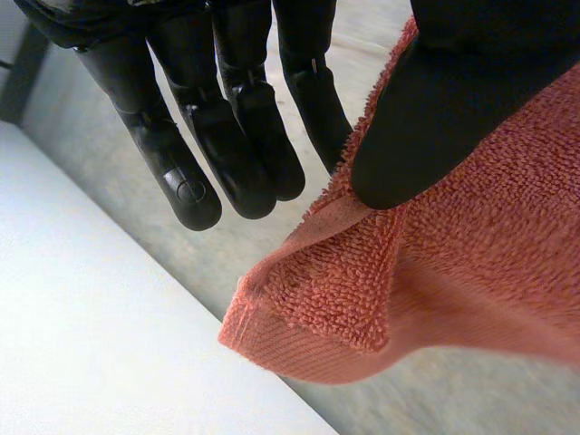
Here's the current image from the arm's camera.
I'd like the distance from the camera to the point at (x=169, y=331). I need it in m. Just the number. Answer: 0.595
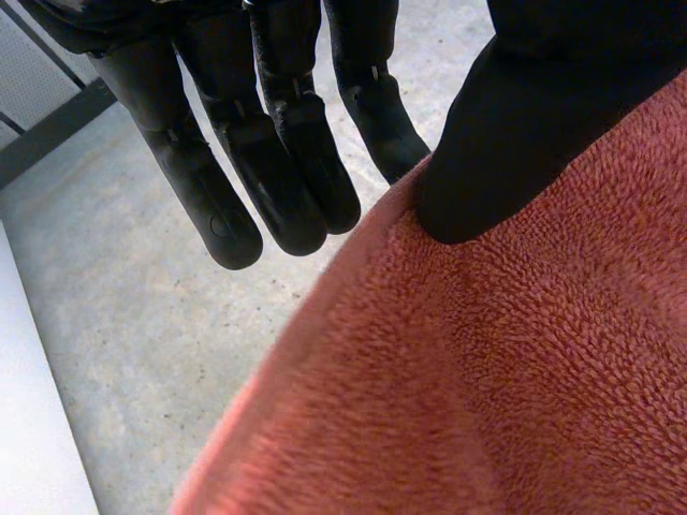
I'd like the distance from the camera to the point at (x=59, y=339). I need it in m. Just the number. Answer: 0.811
